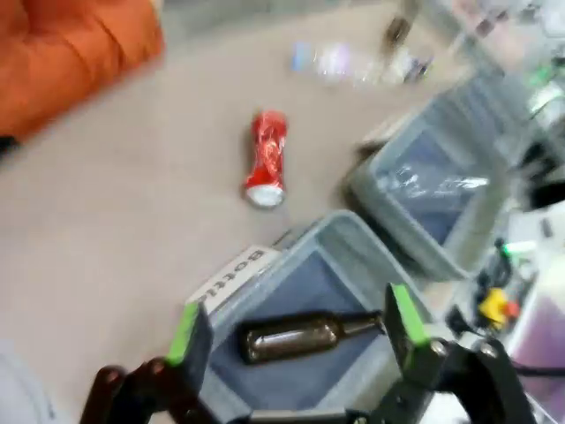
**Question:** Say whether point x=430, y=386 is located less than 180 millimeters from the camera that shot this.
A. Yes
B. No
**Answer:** A.

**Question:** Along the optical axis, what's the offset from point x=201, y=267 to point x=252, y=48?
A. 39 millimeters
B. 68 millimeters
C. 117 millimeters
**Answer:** C.

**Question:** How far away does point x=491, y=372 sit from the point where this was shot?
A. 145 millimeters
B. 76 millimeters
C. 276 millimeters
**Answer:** B.

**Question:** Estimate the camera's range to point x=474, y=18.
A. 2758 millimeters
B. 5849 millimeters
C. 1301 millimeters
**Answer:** C.

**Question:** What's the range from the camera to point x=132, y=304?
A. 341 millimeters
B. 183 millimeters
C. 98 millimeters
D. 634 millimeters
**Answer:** A.

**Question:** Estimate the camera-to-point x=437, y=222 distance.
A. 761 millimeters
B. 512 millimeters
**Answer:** B.

